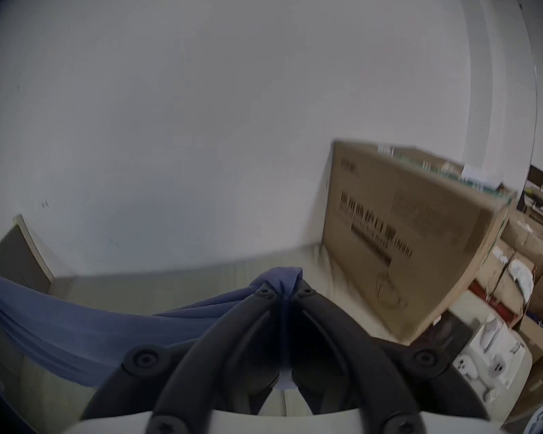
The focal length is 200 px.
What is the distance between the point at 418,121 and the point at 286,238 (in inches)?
35.51

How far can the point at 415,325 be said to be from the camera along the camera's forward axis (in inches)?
15.27

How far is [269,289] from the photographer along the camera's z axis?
9.5 cm

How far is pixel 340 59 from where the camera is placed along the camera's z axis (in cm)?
50.7

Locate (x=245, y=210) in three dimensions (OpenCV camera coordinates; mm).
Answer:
(-98, -22, 720)

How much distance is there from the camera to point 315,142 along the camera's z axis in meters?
0.658

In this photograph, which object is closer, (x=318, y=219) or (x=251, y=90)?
(x=251, y=90)

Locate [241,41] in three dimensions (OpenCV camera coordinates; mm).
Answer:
(-101, -515, 417)

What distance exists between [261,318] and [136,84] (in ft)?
2.184

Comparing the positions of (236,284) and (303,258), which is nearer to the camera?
(236,284)

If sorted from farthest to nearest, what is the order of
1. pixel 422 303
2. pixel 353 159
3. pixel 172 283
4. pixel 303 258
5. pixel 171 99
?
pixel 303 258 → pixel 172 283 → pixel 353 159 → pixel 171 99 → pixel 422 303

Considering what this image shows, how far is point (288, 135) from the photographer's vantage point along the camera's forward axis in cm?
61.8

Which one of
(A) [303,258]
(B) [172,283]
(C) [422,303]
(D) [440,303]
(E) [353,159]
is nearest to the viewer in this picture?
(D) [440,303]

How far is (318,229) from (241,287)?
16.84 inches

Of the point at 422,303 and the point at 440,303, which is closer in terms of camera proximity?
the point at 440,303

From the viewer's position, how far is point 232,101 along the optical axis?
513 millimetres

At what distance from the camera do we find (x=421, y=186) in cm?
35.8

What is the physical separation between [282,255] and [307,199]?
263 millimetres

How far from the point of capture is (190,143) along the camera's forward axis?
0.544 m

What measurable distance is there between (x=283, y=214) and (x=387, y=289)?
0.474 meters

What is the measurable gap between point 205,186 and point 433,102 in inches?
47.70

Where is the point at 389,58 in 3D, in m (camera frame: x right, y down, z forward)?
(0.484, -0.651, 0.526)

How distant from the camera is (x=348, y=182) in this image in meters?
0.644
